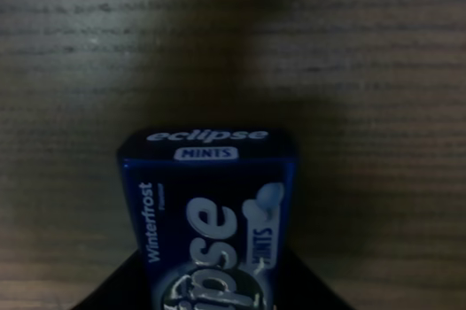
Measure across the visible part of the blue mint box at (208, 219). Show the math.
Real size ≈ 3.4 cm
Edge pixels: (131, 219), (287, 219)
Size in pixels = 287 - 131 = 156 px
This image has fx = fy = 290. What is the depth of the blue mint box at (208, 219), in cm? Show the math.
Depth = focal length · real size / size in pixels = 290 · 3.4 / 156 = 6.3 cm
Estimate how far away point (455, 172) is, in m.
0.08
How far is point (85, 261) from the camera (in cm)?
9.4
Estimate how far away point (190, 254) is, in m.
0.07
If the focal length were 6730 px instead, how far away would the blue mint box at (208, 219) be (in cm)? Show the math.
Depth = focal length · real size / size in pixels = 6730 · 3.4 / 156 = 146.7 cm
